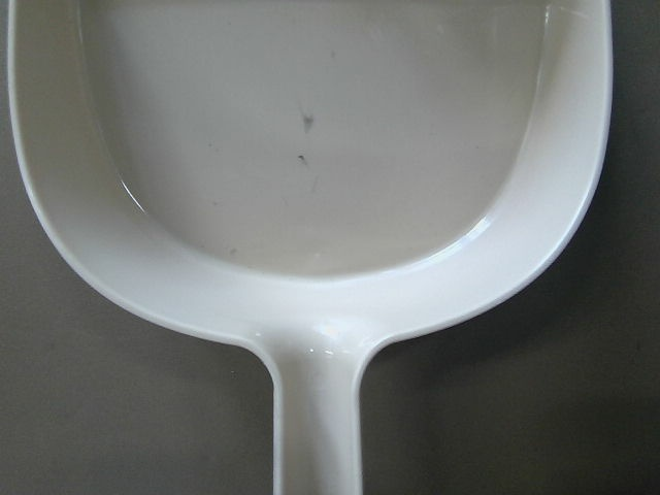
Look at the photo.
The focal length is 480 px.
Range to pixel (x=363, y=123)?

21.9cm

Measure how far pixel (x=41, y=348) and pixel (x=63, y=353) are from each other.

1.0cm

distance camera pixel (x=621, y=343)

23.3cm

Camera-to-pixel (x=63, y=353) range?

22.2cm

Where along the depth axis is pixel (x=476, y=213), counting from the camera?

22.4cm

